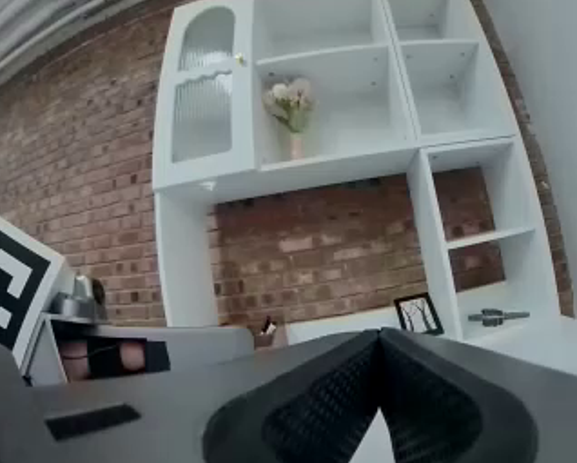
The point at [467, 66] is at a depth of twenty-six inches.
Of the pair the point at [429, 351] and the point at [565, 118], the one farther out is the point at [565, 118].
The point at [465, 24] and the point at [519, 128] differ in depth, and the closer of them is the point at [465, 24].
